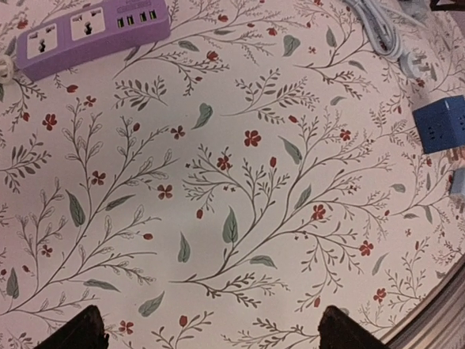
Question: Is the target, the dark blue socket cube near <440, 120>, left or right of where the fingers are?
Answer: Right

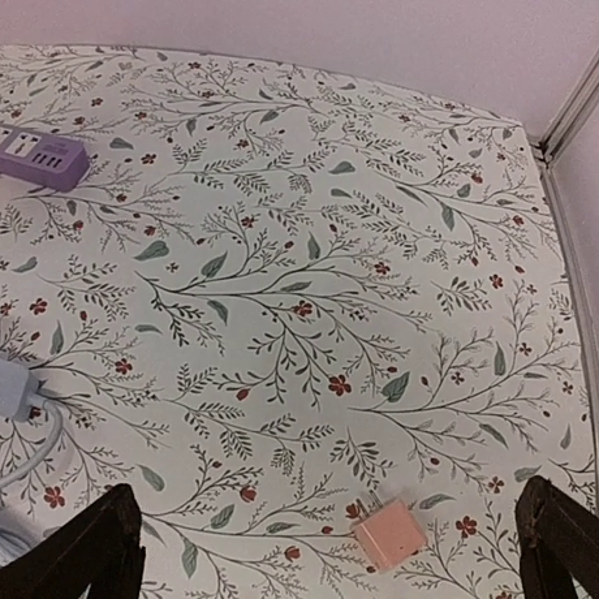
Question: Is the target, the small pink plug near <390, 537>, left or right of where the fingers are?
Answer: Right

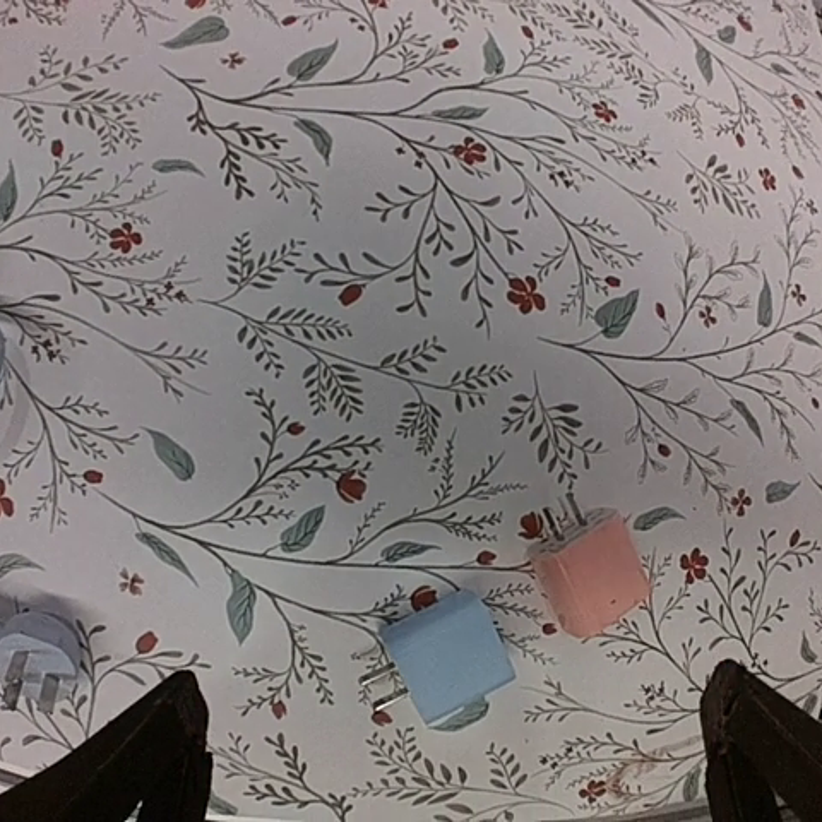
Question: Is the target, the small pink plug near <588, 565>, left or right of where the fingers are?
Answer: Right

